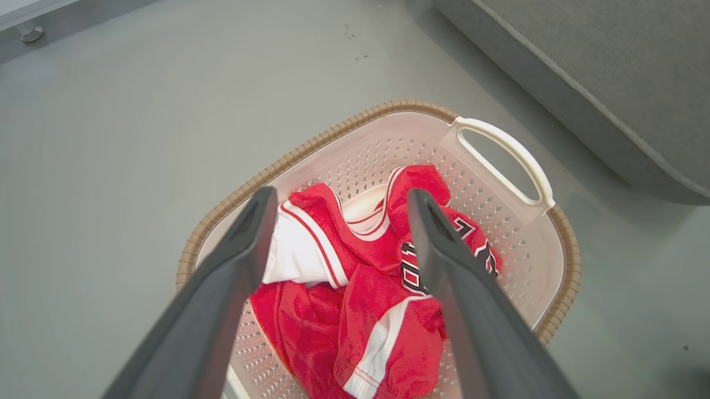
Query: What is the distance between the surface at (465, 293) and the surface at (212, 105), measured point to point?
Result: 488 mm
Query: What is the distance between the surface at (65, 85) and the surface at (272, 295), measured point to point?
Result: 471 mm
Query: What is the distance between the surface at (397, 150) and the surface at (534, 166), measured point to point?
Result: 134 mm
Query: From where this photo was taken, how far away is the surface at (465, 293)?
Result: 75 mm
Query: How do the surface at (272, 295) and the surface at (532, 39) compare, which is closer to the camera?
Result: The surface at (272, 295)
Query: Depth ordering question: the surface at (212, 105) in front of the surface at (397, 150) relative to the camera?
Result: No
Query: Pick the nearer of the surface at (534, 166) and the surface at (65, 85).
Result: The surface at (534, 166)
